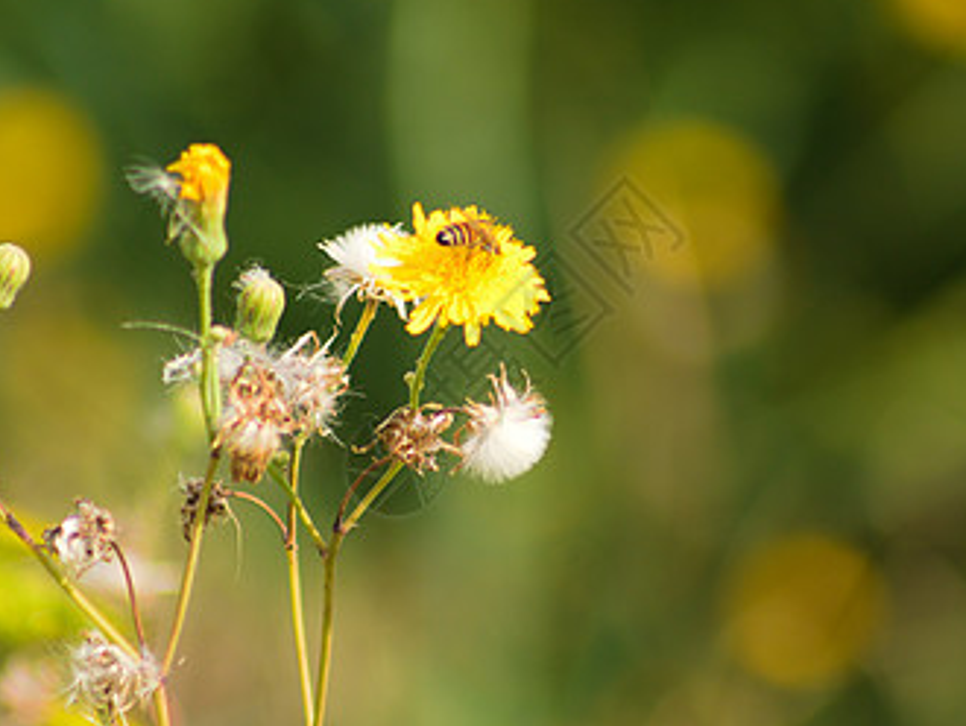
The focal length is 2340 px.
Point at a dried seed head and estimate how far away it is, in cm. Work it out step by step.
Pixel: (253, 420)
Edge pixels: (244, 481), (261, 364)
Size in the image = sqrt((261 - 244)**2 + (481 - 364)**2) = 118 px
True size ~ 1.9 cm
Distance = focal length * true size / size in the image = 2340 * 1.9 / 118 = 37.7 cm
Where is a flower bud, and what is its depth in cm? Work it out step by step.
Pixel: (200, 203)
Edge pixels: (200, 144), (200, 264)
Size in the image = 264 - 144 = 120 px
True size ~ 2.0 cm
Distance = focal length * true size / size in the image = 2340 * 2.0 / 120 = 39.0 cm
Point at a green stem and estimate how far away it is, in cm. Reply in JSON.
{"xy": [297, 589], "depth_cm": 38.6}
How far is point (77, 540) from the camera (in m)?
0.38
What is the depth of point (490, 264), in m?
0.41
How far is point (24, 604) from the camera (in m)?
0.45
